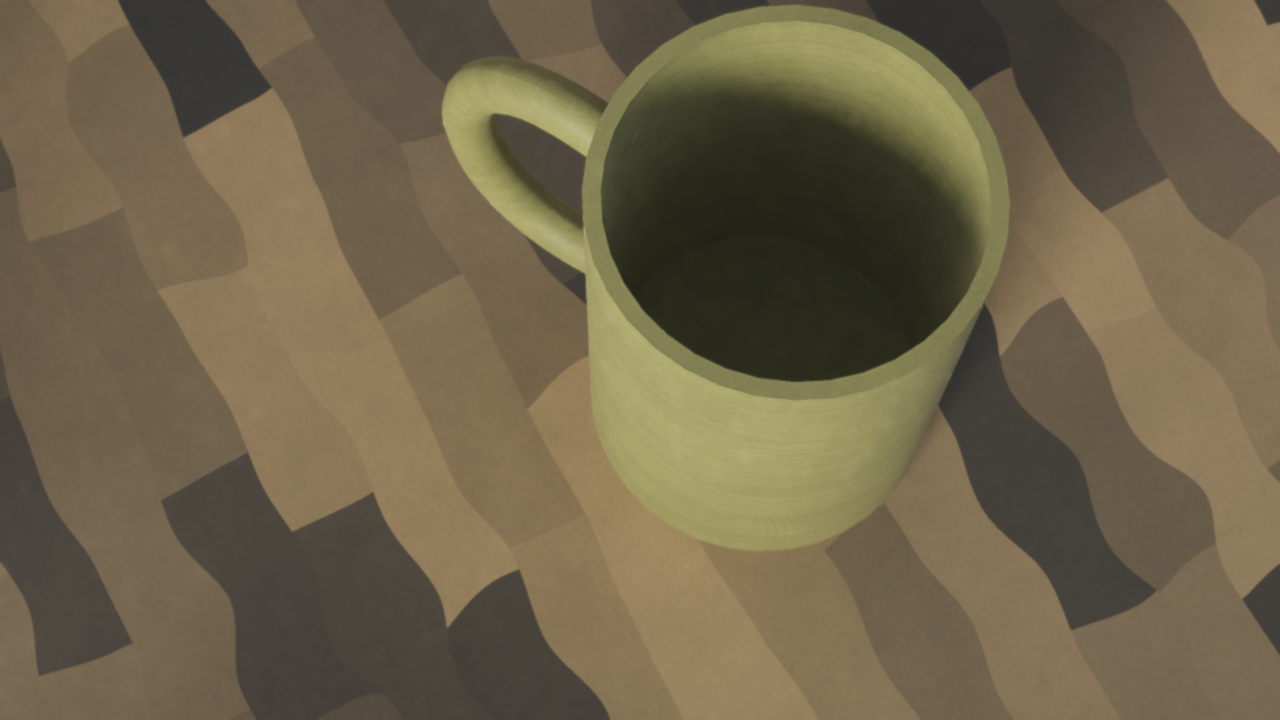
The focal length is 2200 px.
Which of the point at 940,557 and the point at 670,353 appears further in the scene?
the point at 940,557

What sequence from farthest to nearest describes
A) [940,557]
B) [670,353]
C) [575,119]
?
[940,557] → [575,119] → [670,353]

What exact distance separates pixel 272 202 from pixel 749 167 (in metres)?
0.11

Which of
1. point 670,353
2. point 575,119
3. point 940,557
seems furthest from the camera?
point 940,557

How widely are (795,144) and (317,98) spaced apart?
0.12 metres

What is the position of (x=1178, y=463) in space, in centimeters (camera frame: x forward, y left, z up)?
(44.5, -10.9, -2.1)

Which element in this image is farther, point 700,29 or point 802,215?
point 802,215

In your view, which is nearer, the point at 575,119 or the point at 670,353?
the point at 670,353

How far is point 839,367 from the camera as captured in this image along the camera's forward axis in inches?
17.57

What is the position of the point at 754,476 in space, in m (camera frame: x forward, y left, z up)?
(0.387, -0.020, -0.020)

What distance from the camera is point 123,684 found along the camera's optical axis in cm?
42.9

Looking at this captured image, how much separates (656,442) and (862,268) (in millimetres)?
79

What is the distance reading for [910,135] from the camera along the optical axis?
38.5 centimetres

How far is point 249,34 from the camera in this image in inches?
18.66

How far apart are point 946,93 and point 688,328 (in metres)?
0.10

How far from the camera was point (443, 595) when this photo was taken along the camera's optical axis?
435 mm

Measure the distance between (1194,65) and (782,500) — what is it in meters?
0.15

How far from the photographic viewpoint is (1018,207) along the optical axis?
462mm

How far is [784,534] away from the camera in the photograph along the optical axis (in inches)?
16.77

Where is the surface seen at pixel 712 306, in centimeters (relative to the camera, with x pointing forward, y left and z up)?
(45.0, -1.5, 1.1)

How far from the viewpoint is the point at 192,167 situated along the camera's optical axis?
464 mm

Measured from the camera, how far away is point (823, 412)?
0.35 m

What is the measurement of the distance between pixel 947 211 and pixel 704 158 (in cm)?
4.9
